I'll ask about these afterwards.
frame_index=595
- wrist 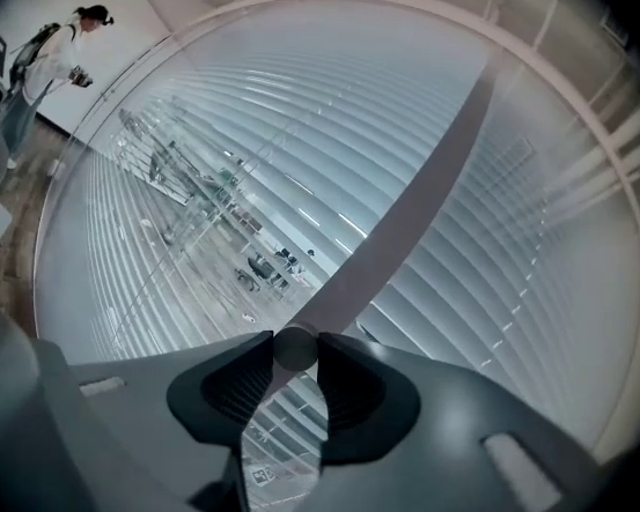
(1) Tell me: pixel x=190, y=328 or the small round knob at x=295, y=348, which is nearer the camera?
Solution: small round knob at x=295, y=348
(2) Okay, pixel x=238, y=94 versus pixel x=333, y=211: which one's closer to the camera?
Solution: pixel x=333, y=211
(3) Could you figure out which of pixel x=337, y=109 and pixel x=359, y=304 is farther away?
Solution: pixel x=337, y=109
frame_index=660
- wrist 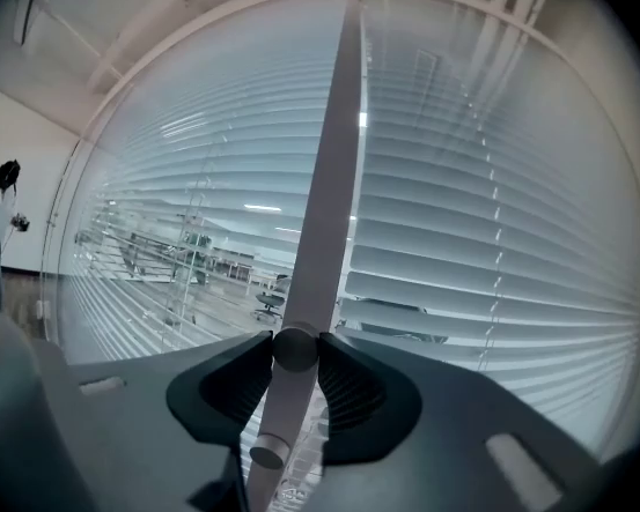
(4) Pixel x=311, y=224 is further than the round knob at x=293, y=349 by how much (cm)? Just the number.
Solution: 2.1
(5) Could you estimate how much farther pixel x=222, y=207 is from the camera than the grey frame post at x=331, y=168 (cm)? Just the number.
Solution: 6.0
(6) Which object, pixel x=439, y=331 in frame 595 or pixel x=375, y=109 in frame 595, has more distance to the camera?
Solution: pixel x=375, y=109 in frame 595
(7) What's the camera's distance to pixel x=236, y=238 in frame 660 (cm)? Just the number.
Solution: 18.0
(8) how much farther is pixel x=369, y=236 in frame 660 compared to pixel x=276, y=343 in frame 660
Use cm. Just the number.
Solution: 4.4
